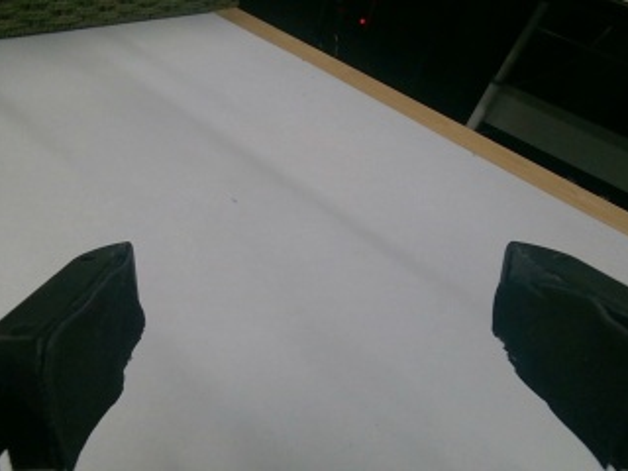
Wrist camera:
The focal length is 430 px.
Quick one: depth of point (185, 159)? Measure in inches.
approx. 10.8 inches
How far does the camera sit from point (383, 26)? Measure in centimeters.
approx. 173.9 centimeters
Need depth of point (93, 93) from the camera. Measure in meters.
approx. 0.301 meters
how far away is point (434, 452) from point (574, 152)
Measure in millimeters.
approx. 1668 millimeters
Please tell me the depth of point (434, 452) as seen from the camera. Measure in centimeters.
approx. 18.2 centimeters
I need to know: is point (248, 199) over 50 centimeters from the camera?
no
